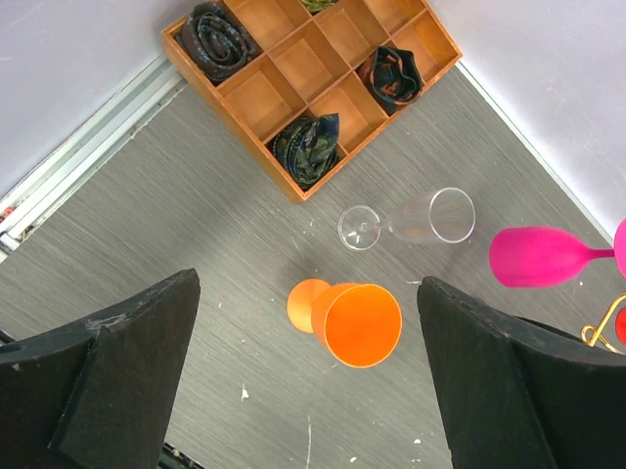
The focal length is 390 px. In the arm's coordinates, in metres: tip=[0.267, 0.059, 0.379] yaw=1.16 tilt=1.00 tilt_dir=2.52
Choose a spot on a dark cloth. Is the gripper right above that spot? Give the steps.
Dark cloth: pixel (216, 41)
Where the gripper would land: (221, 272)
Offset right in the picture ≈ -0.020 m
Offset up in the picture ≈ 0.274 m
Picture right, in the arm's axes = (cos(yaw), sin(yaw)) = (cos(1.16), sin(1.16)) = (0.399, 0.917)
Picture up, in the arm's axes = (-sin(yaw), cos(yaw)) = (-0.917, 0.399)
Move = offset right · picture right + offset up · picture up = -0.020 · (0.399, 0.917) + 0.274 · (-0.917, 0.399) = (-0.259, 0.091) m
Target = tip + move = (0.267, 0.059) + (-0.259, 0.091) = (0.008, 0.150) m
Length of the move = √((-0.259)² + 0.091²) = 0.275 m
Lined up (within 0.02 m)? 0.275 ≥ 0.02, so no
